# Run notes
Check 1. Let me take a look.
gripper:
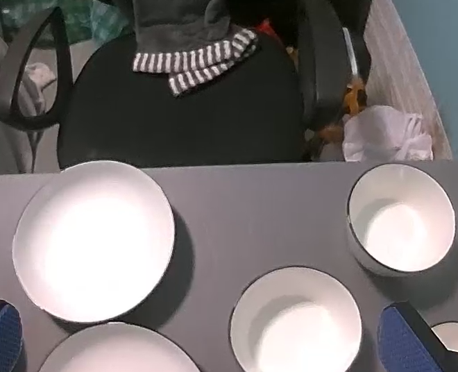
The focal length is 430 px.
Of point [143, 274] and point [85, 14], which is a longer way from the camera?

It's point [85, 14].

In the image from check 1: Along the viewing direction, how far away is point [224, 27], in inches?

32.4 inches.

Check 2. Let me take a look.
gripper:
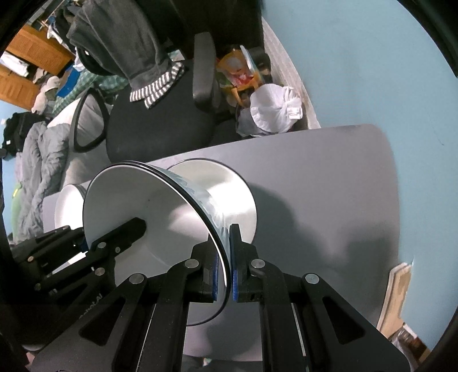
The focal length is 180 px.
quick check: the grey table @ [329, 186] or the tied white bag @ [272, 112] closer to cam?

The grey table is nearer.

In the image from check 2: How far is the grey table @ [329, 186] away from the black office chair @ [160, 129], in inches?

Looks like 20.1 inches.

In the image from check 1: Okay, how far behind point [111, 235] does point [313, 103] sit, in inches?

The gap is 7.4 inches.

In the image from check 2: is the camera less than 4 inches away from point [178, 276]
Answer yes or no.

yes

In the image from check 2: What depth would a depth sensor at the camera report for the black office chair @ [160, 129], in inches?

20.9 inches, roughly.

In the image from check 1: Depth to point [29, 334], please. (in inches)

15.4 inches from the camera.

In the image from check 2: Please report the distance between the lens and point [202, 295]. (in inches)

About 2.5 inches from the camera.

